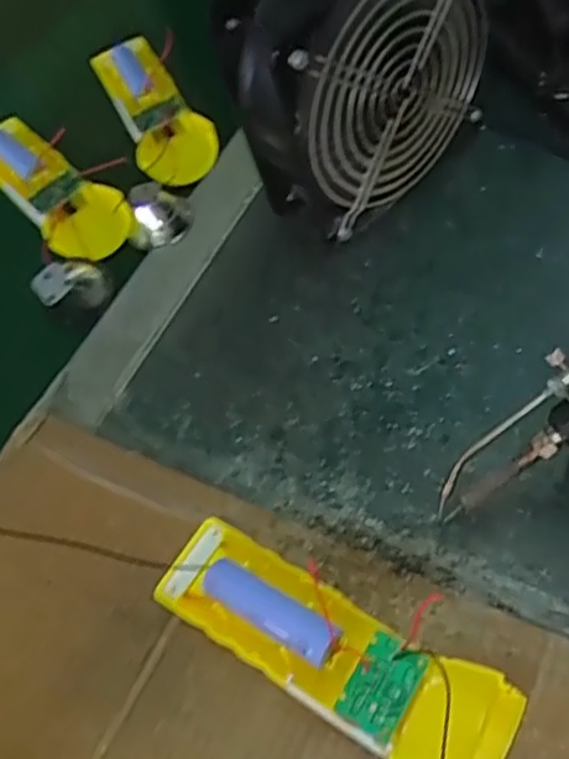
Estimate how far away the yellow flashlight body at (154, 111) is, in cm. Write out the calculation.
Edges: (127, 40), (194, 184)
Real size ≈ 10.6 cm
Size in pixels = √((194 - 127)² + (184 - 40)²) = 159 px
Focal length ≈ 730 px
Distance = focal length × real size / size in pixels = 730 × 10.6 / 159 = 48.7 cm
